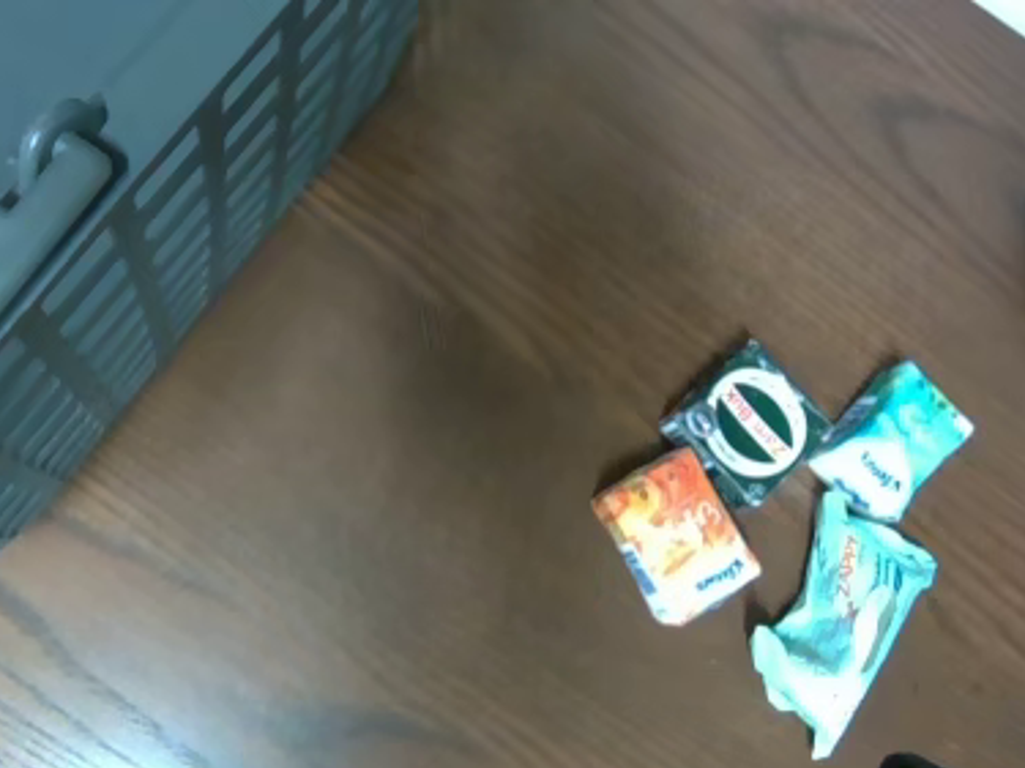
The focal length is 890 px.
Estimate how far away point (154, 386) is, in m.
0.43
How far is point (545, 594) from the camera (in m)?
0.45
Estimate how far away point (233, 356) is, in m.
0.44
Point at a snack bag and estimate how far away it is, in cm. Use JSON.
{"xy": [900, 433], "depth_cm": 45.1}
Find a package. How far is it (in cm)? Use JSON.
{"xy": [665, 515], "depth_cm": 43.0}
